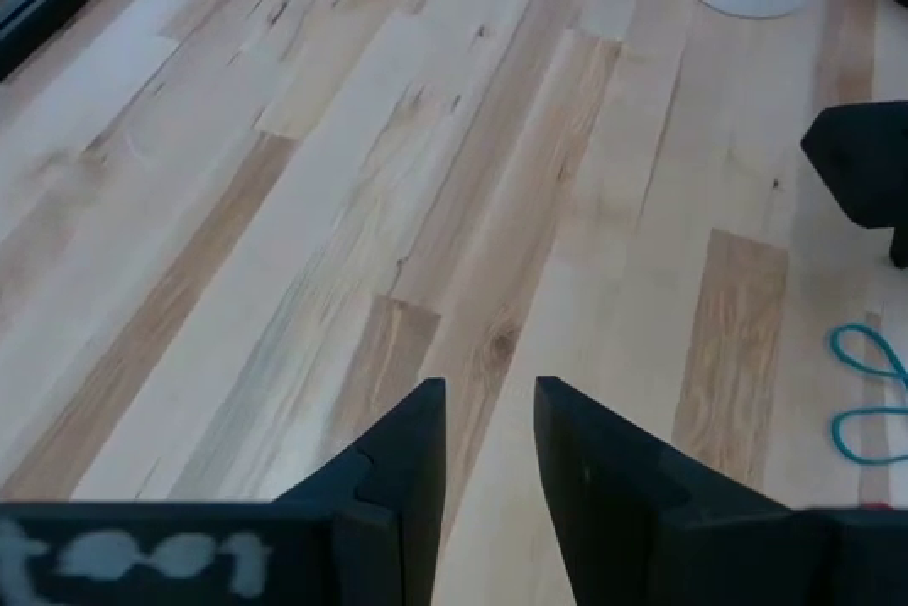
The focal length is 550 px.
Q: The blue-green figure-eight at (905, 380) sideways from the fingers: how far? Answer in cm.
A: Right 23.4 cm.
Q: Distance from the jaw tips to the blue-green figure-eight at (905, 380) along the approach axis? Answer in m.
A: 0.162 m.
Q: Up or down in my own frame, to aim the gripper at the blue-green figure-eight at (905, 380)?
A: Down.
